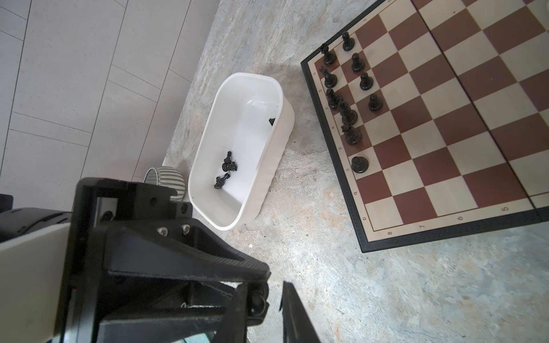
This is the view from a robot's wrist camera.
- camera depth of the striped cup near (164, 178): 18.1 in
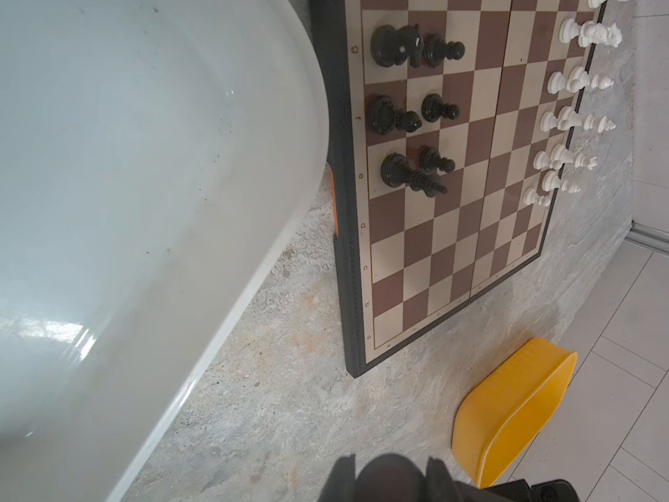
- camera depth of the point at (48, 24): 5.6 in
